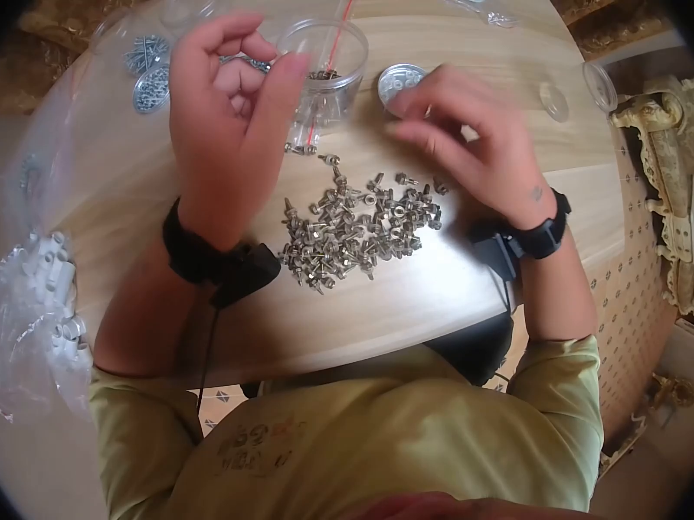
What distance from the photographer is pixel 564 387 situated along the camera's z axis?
0.19 meters

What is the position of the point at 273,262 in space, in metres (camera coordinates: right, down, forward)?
(-0.062, 0.002, 0.221)

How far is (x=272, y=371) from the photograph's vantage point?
29.2cm

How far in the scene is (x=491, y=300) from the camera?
11.04 inches

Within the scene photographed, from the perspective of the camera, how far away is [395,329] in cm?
28.1

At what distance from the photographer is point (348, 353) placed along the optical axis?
0.934 feet

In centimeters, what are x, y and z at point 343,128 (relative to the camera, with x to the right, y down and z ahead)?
(-0.3, -12.7, 23.5)

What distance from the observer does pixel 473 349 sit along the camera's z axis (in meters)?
0.38

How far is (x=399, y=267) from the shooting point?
0.875ft

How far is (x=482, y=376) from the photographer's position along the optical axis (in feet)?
1.33

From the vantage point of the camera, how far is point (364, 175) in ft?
0.81
